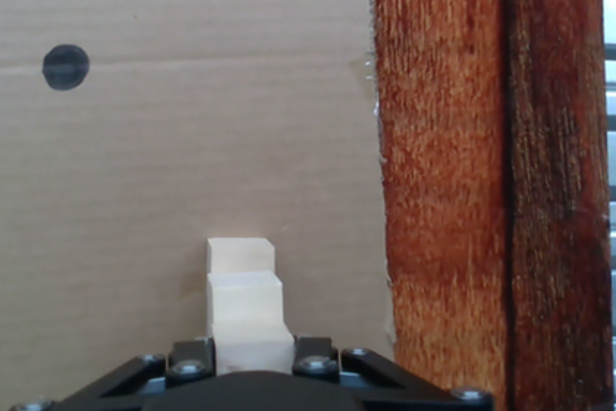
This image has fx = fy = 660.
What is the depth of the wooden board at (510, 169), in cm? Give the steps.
True span ≈ 12.8 cm
Opposite edges: (384, 174), (605, 167)
Span in the image = sqrt((605 - 384)^2 + (174 - 167)^2) = 221 px
Distance = focal length * true span / span in the image = 660 * 12.8 / 221 = 38.2 cm
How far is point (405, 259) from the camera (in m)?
0.357
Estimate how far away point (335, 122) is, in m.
0.342
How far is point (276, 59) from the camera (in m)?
0.335
